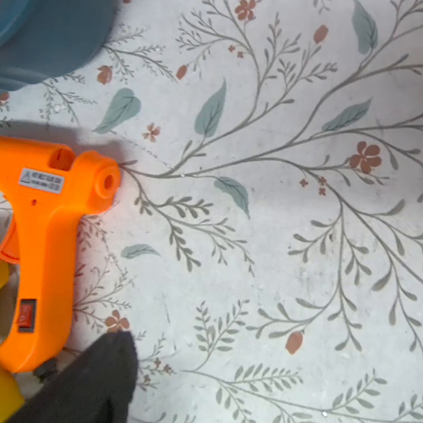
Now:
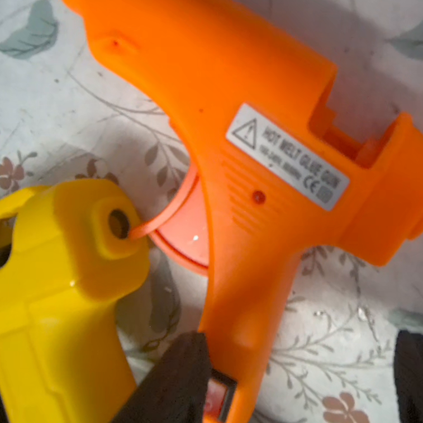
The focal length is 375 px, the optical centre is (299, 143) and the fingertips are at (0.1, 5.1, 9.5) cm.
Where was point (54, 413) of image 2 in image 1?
out of view
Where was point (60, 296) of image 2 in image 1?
out of view
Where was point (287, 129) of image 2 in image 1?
[39, 169]
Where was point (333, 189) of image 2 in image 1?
[59, 184]
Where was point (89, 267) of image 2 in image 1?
out of view
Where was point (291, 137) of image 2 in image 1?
[41, 172]
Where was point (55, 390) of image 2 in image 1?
out of view
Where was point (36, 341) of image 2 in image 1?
out of view
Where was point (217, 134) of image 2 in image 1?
[15, 184]
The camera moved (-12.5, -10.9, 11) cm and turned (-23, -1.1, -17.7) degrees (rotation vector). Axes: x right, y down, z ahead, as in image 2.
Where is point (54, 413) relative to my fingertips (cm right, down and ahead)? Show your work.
Match in image 1: out of view, so can't triangulate
Depth by eye: about 9.8 cm
Right of the camera: about -6.4 cm
Down from the camera: about 6.6 cm
Offset = (right, down, depth) - fingertips = (-6.4, 6.6, 9.8) - (0.1, 5.1, 9.5) = (-6.5, 1.5, 0.3) cm
Between the fingers? no
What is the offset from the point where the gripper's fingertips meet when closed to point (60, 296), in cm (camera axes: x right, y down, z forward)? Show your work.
Match in image 1: out of view, so can't triangulate
Depth by eye: about 9.8 cm
Right of the camera: about -6.2 cm
Down from the camera: about 3.8 cm
Offset = (right, down, depth) - fingertips = (-6.2, 3.8, 9.8) - (0.1, 5.1, 9.5) = (-6.3, -1.3, 0.3) cm
Between the fingers? no
